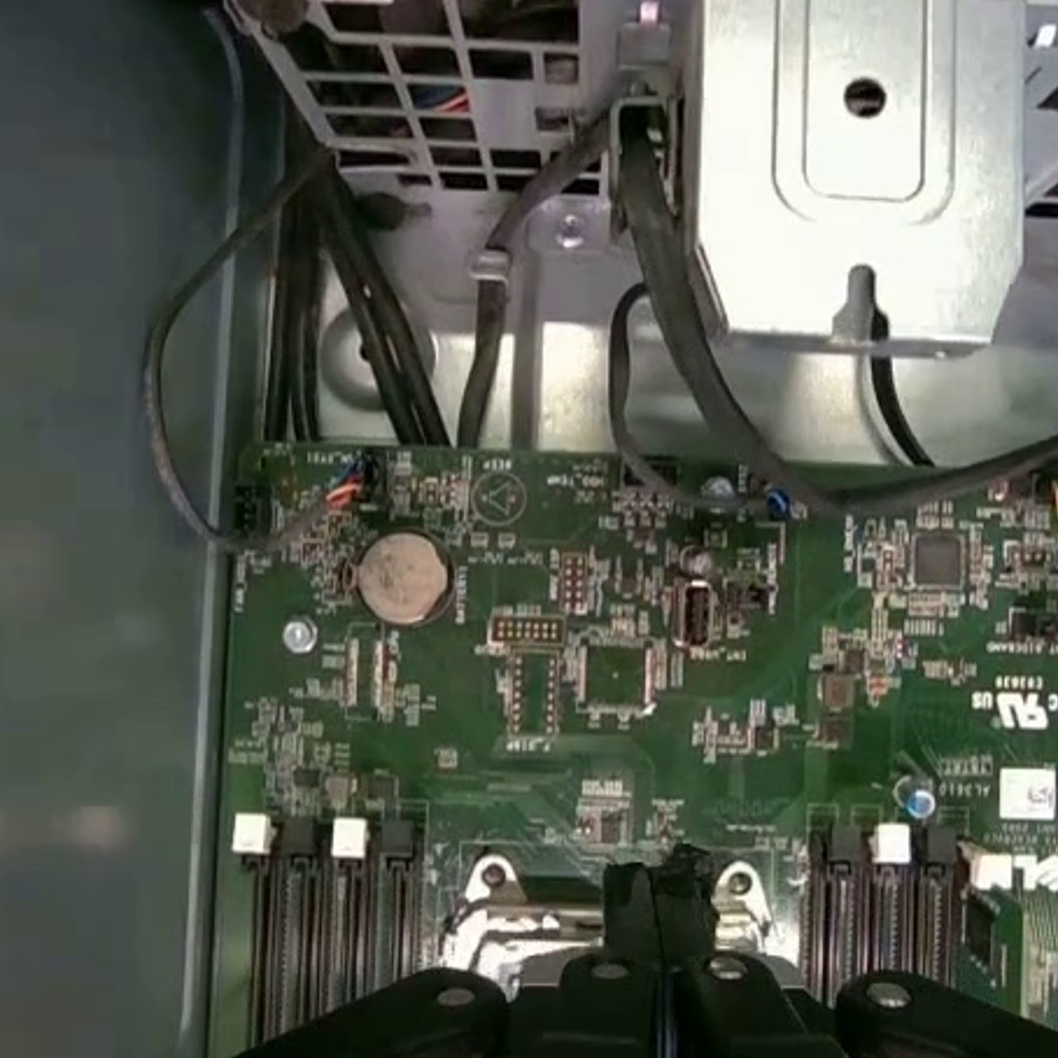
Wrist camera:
1. What's nearer the camera in this picture, the silver drive cage or the round coin battery?
silver drive cage
2. In the real world, how wide is the round coin battery? Answer in cm. Leave out the unit.
2.2
